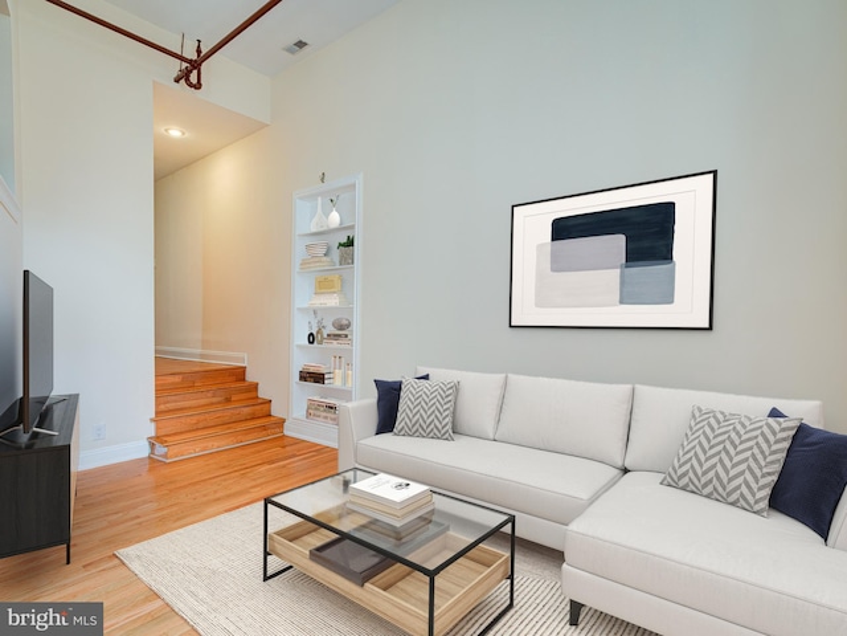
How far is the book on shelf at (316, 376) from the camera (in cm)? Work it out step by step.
Edge pixels: (298, 375), (333, 379)
Actual span ~ 33.1 cm
Apparent span = sqrt((333 - 298)**2 + (379 - 375)**2) = 35 px
Focal length ~ 460 px
Depth = focal length * actual span / apparent span = 460 * 33.1 / 35 = 435.0 cm
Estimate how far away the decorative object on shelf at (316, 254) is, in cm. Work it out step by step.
Edge pixels: (299, 263), (333, 263)
Actual span ~ 33.3 cm
Apparent span = 333 - 299 = 34 px
Depth = focal length * actual span / apparent span = 460 * 33.3 / 34 = 450.5 cm
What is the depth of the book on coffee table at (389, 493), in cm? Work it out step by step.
Edge pixels: (348, 494), (430, 490)
Actual span ~ 33.7 cm
Apparent span = sqrt((430 - 348)**2 + (494 - 490)**2) = 82 px
Depth = focal length * actual span / apparent span = 460 * 33.7 / 82 = 189.0 cm
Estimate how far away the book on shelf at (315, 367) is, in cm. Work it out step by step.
Edge pixels: (301, 366), (332, 369)
Actual span ~ 30.8 cm
Apparent span = sqrt((332 - 301)**2 + (369 - 366)**2) = 31 px
Depth = focal length * actual span / apparent span = 460 * 30.8 / 31 = 457.0 cm
